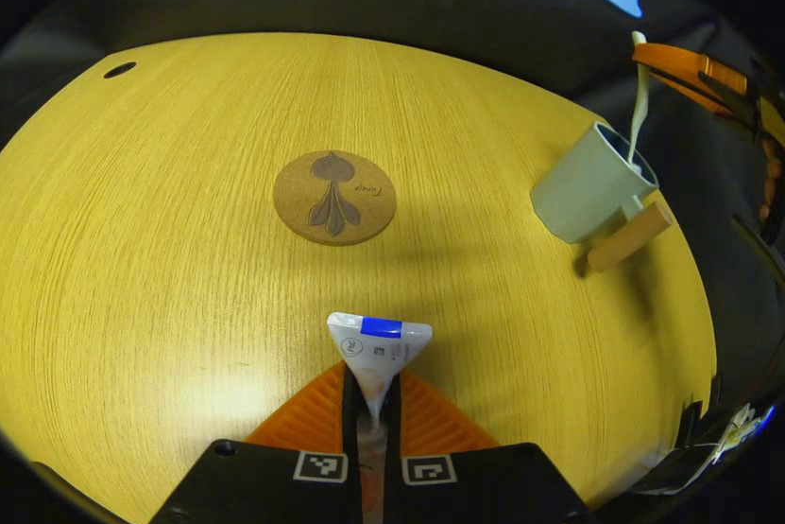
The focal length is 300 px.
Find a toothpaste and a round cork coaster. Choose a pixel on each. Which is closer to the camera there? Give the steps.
Toothpaste: pixel (379, 344), depth ≈ 12.1 cm
Round cork coaster: pixel (332, 191), depth ≈ 20.1 cm
Depths: 12.1 < 20.1
Closer to the camera: toothpaste
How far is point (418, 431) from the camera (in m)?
0.088
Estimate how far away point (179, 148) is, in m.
0.194
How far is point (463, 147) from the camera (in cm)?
26.5
